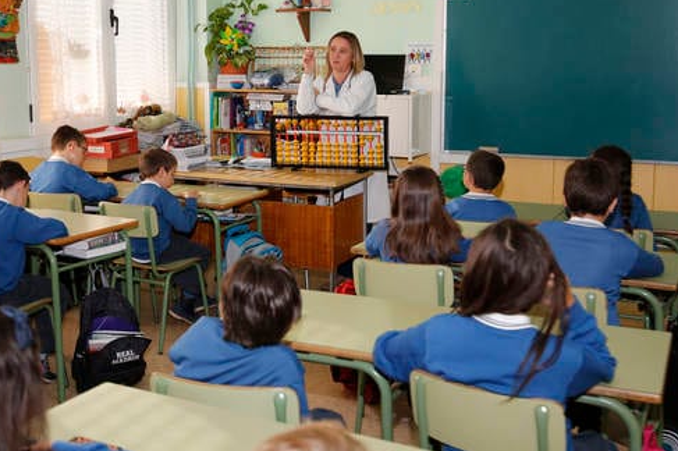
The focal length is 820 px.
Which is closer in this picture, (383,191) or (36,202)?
(36,202)

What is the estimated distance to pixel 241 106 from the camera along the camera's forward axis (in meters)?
7.02

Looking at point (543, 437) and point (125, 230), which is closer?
point (543, 437)

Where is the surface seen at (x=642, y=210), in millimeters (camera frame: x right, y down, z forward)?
(1445, -73, 4015)

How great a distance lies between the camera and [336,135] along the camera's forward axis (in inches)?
212

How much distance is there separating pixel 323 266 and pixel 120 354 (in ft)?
6.13

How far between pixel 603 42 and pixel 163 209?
340 centimetres

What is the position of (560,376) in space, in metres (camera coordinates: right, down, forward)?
(0.51, 0.35, 1.96)

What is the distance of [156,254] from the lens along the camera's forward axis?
14.8 feet

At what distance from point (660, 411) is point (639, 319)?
193 cm

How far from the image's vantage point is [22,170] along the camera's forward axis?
12.6 feet

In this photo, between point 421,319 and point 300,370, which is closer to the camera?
point 300,370

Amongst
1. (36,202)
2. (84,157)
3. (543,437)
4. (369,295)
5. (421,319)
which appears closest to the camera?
(543,437)

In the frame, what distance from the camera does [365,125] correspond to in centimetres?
532

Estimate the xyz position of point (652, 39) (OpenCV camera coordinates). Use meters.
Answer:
(2.17, -1.29, 5.76)

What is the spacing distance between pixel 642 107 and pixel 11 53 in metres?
4.44

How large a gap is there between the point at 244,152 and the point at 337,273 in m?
1.91

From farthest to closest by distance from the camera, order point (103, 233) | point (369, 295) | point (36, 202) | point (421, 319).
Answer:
point (36, 202) → point (103, 233) → point (369, 295) → point (421, 319)

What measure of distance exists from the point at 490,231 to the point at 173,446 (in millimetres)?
886

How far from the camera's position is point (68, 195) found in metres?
4.49

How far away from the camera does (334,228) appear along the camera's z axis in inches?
206

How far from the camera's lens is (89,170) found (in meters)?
5.80

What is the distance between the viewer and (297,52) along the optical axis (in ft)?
23.0
